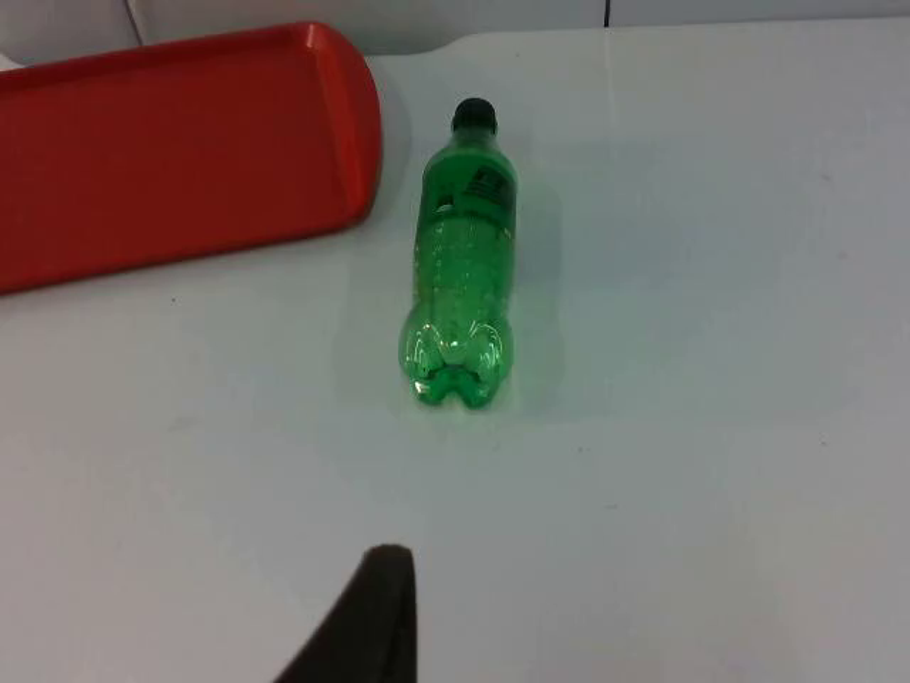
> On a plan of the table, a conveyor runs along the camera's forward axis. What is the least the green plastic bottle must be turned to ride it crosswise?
~85°
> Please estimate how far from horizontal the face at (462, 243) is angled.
~8°
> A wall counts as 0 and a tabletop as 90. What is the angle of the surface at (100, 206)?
~90°
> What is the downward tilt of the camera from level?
~49°
